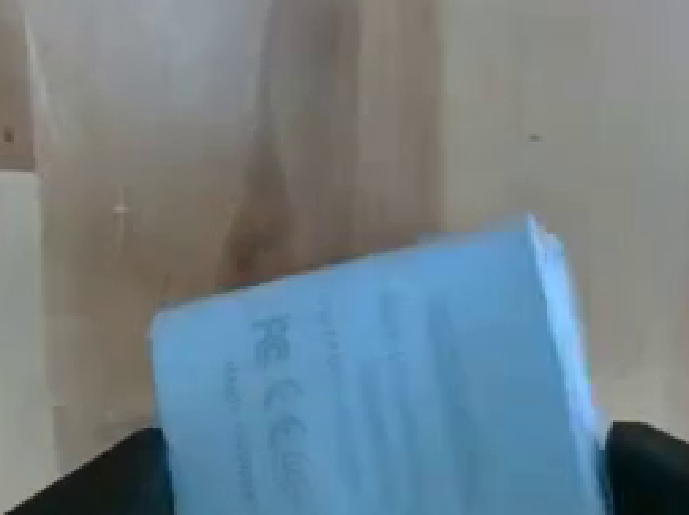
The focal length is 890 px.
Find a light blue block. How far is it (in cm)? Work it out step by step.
Location: (377, 450)
Endpoints: (168, 458), (589, 384)
Apparent size = sqrt((589 - 168)^2 + (458 - 384)^2) = 427 px
Physical size ≈ 4.8 cm
Distance from the camera = focal length * physical size / apparent size = 890 * 4.8 / 427 = 10.0 cm
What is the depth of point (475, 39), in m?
0.116
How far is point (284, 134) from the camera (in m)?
0.122
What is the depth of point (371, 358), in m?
0.098
